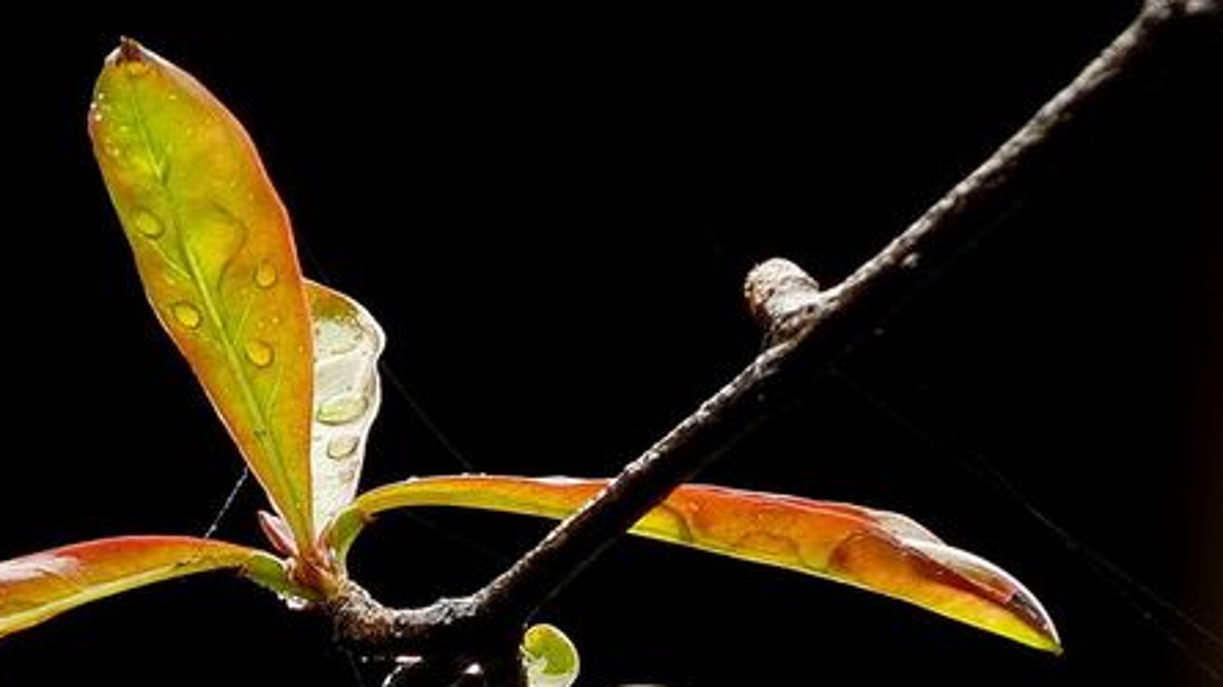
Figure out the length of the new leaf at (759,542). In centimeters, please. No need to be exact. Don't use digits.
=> Four centimetres.
